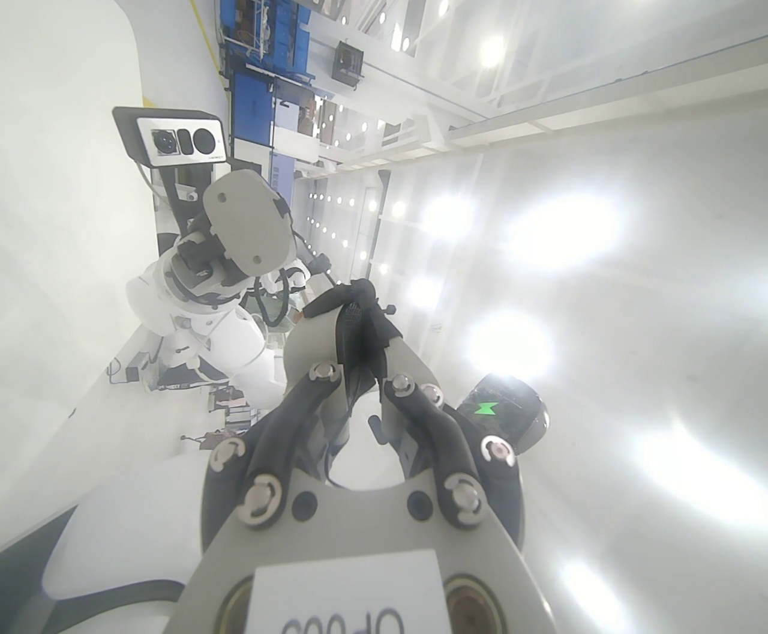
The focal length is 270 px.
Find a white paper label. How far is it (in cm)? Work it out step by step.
Pixel: (393, 593)
Edge pixels: (252, 591), (443, 591)
Size in the image = 443 − 252 = 191 px
True size ≈ 3.6 cm
Distance = focal length × true size ÷ size in the image = 270 × 3.6 ÷ 191 = 5.1 cm
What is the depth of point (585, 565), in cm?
364.1
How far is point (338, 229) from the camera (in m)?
7.198
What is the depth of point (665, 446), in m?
3.133
